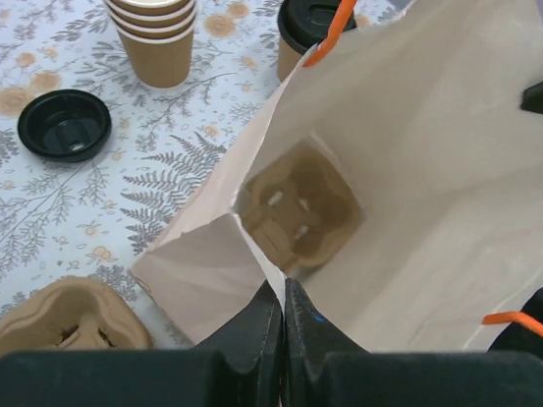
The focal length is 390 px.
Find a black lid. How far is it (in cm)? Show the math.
Location: (65, 127)
Opposite edges: (18, 126), (110, 126)
Size in pixels = 110 - 18 = 92 px
Actual size ≈ 8.9 cm
Distance from the camera = focal length · actual size / size in pixels = 390 · 8.9 / 92 = 37.7 cm
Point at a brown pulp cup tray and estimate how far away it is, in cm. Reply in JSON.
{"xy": [76, 314], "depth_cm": 32.4}
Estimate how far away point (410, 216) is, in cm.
28.5
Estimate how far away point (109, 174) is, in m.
0.41
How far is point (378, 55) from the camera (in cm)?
21.9
